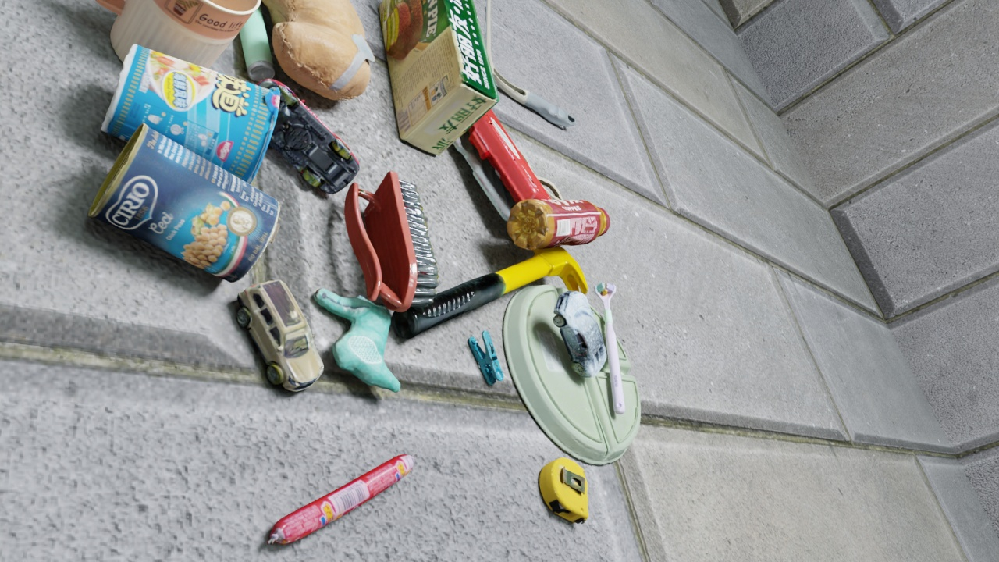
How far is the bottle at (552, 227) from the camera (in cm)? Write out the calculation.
Opposite edges: (507, 223), (610, 223)
Physical size across the view ≈ 12.5 cm
Size in pixels = 610 − 507 = 103 px
Focal length ≈ 720 px
Distance from the camera = focal length × physical size / size in pixels = 720 × 12.5 / 103 = 87.4 cm
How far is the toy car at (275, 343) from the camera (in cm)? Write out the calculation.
Opposite edges: (253, 284), (307, 388)
Physical size across the view ≈ 9.1 cm
Size in pixels = √((307 − 253)² + (388 − 284)²) = 117 px
Distance from the camera = focal length × physical size / size in pixels = 720 × 9.1 / 117 = 56.0 cm
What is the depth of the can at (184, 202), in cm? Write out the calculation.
Opposite edges: (111, 168), (263, 253)
Physical size across the view ≈ 12.9 cm
Size in pixels = √((263 − 111)² + (253 − 168)²) = 174 px
Distance from the camera = focal length × physical size / size in pixels = 720 × 12.9 / 174 = 53.4 cm
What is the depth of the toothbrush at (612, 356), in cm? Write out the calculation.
Opposite edges: (604, 282), (624, 413)
Physical size across the view ≈ 16.3 cm
Size in pixels = √((624 − 604)² + (413 − 282)²) = 133 px
Distance from the camera = focal length × physical size / size in pixels = 720 × 16.3 / 133 = 88.2 cm
